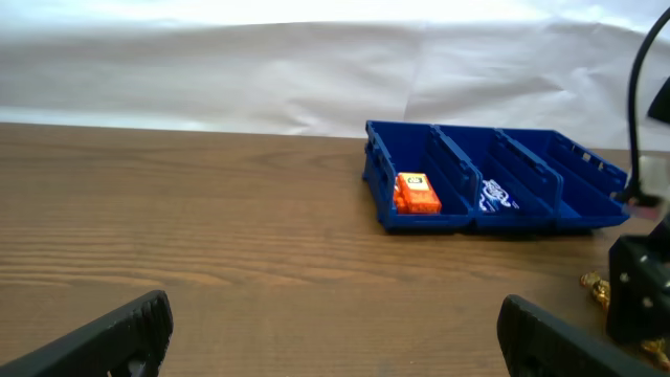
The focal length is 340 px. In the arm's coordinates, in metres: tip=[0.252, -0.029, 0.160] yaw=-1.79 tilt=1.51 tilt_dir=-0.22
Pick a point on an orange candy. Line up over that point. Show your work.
Orange candy: at (417, 193)
Where the gripper would land: below the picture
Error right in the picture ≈ 0.096 m
Error up in the picture ≈ 0.277 m
Picture right, in the arm's axes = (cos(yaw), sin(yaw)) = (cos(-1.79), sin(-1.79)) = (-0.217, -0.976)
Picture up, in the arm's axes = (-sin(yaw), cos(yaw)) = (0.976, -0.217)
Move = error right × picture right + error up × picture up = 0.096 × (-0.217, -0.976) + 0.277 × (0.976, -0.217) = (0.250, -0.154) m
New position = tip + move = (0.252, -0.029) + (0.250, -0.154) = (0.502, -0.183) m
Distance to move = √(0.250² + (-0.154)²) = 0.294 m
Lined up before the move (within 0.02 m)? 0.294 ≥ 0.02, so no
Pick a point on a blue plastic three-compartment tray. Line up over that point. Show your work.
Blue plastic three-compartment tray: at (561, 182)
Where the gripper would land: below the picture
Error right in the picture ≈ 0.257 m
Error up in the picture ≈ 0.288 m
Picture right, in the arm's axes = (cos(yaw), sin(yaw)) = (cos(-1.79), sin(-1.79)) = (-0.217, -0.976)
Picture up, in the arm's axes = (-sin(yaw), cos(yaw)) = (0.976, -0.217)
Move = error right × picture right + error up × picture up = 0.257 × (-0.217, -0.976) + 0.288 × (0.976, -0.217) = (0.225, -0.313) m
New position = tip + move = (0.252, -0.029) + (0.225, -0.313) = (0.477, -0.342) m
Distance to move = √(0.225² + (-0.313)²) = 0.385 m
Lined up before the move (within 0.02 m)? 0.385 ≥ 0.02, so no
